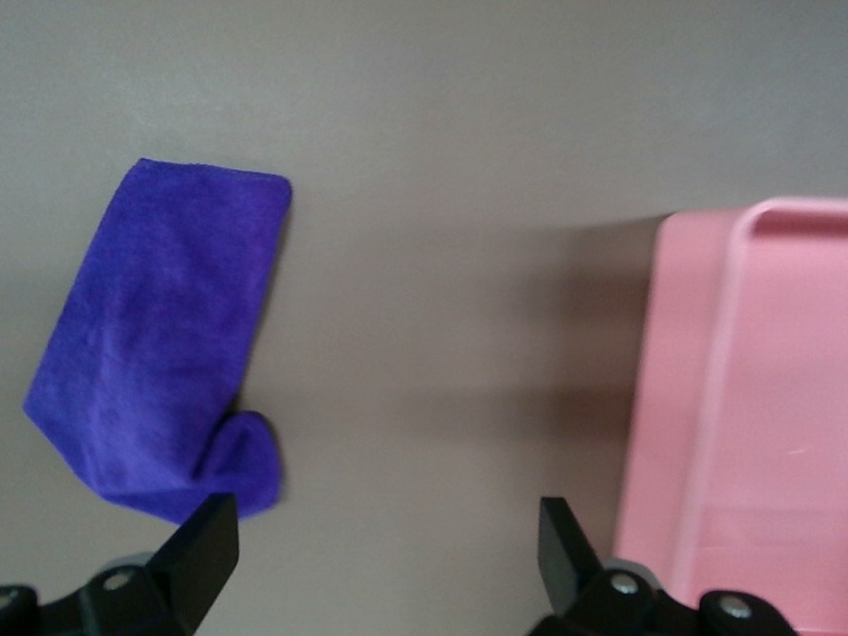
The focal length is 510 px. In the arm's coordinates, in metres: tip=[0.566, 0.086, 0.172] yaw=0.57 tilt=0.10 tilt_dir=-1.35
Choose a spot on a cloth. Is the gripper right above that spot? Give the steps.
Cloth: pixel (160, 345)
Spot straight below the gripper: (417, 354)
Error right in the image ≈ -0.159 m
Error up in the image ≈ 0.014 m
Image right, in the arm's axes = (cos(yaw), sin(yaw)) = (cos(0.57), sin(0.57)) = (0.842, 0.540)
Image up, in the arm's axes = (-sin(yaw), cos(yaw)) = (-0.540, 0.842)
Move = error right · image right + error up · image up = -0.159 · (0.842, 0.540) + 0.014 · (-0.540, 0.842) = (-0.141, -0.074) m
Goal = tip + move = (0.566, 0.086) + (-0.141, -0.074) = (0.425, 0.012) m
Distance to move = √((-0.141)² + (-0.074)²) = 0.159 m
Lined up (within 0.02 m)? 0.159 ≥ 0.02, so no
